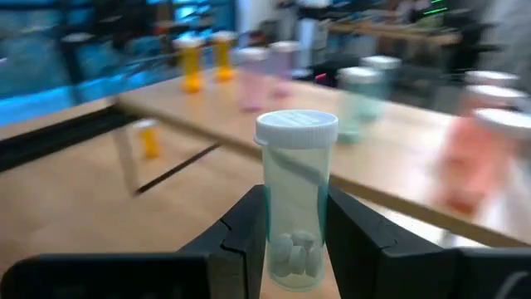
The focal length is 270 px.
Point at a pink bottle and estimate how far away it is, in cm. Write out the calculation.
Position in the image: (251, 55)
Edges: (253, 47), (253, 110)
Span in the image = 110 − 47 = 63 px
Real span ≈ 6.5 cm
Depth = focal length × real span / span in the image = 270 × 6.5 / 63 = 27.9 cm
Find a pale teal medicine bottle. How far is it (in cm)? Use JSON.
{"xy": [295, 136], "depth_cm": 8.1}
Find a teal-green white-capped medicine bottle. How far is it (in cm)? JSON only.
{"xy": [386, 65], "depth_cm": 25.7}
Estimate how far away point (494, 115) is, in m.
0.147
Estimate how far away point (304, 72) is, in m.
3.646
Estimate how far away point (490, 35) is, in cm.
386.3
